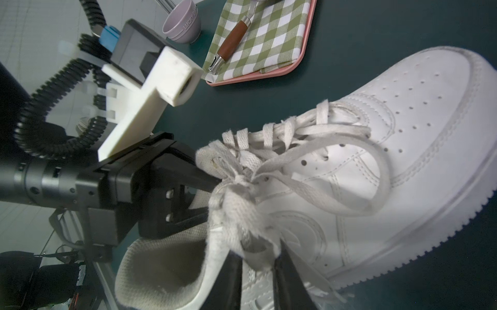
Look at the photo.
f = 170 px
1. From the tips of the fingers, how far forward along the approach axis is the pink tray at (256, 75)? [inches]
around 10.1 inches
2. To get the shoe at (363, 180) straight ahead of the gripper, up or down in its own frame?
up
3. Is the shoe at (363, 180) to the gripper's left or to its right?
right
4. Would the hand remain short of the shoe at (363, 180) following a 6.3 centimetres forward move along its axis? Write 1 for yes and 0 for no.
0
